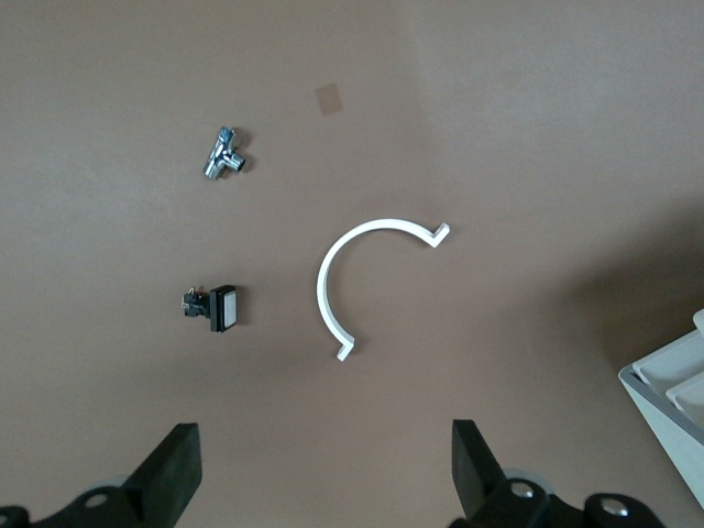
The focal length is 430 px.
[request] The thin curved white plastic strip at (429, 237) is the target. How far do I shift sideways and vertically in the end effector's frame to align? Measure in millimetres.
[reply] It's 91 millimetres to the right and 70 millimetres up.
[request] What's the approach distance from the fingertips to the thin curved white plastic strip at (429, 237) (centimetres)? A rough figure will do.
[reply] Roughly 31 centimetres.
